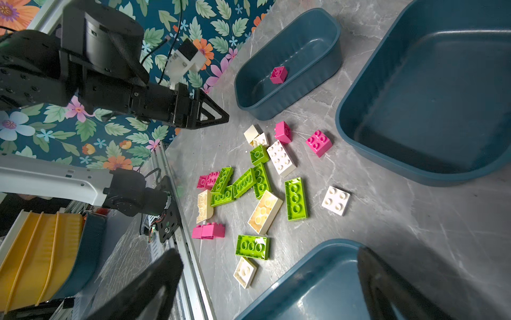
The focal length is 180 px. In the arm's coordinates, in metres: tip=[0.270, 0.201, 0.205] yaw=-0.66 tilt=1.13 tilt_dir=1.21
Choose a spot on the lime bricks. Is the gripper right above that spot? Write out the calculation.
Lime bricks: pixel (243, 182)
Going straight down, the gripper lands at: (343, 269)
Error right in the picture ≈ -0.162 m
Error up in the picture ≈ 0.149 m
Picture right, in the arm's axes = (cos(yaw), sin(yaw)) = (cos(-0.66), sin(-0.66)) = (0.790, -0.613)
Picture up, in the arm's axes = (-sin(yaw), cos(yaw)) = (0.613, 0.790)
Move = error right * picture right + error up * picture up = -0.162 * (0.790, -0.613) + 0.149 * (0.613, 0.790) = (-0.037, 0.217) m
Goal = tip + move = (0.270, 0.201) + (-0.037, 0.217) = (0.233, 0.418) m
Length of the move = sqrt((-0.037)^2 + 0.217^2) = 0.220 m
Lined up (within 0.02 m)? 0.220 >= 0.02, so no
